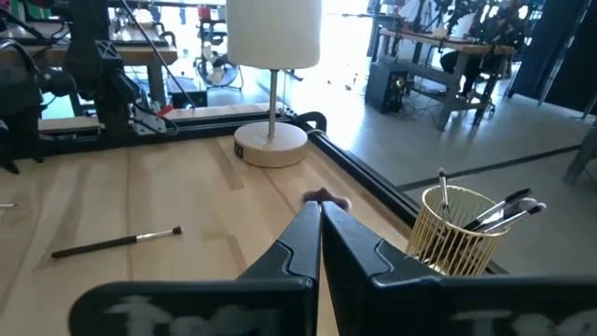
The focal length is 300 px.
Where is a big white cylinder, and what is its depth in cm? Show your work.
Location: (274, 26)
Opposite edges: (229, 34), (319, 34)
Span in the image = 319 - 229 = 90 px
Real span ≈ 13.7 cm
Depth = focal length · real span / span in the image = 300 · 13.7 / 90 = 45.7 cm
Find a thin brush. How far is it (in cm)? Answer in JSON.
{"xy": [520, 194], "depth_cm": 26.7}
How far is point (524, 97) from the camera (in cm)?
433.6
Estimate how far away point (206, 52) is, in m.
3.632
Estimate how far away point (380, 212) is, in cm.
44.6
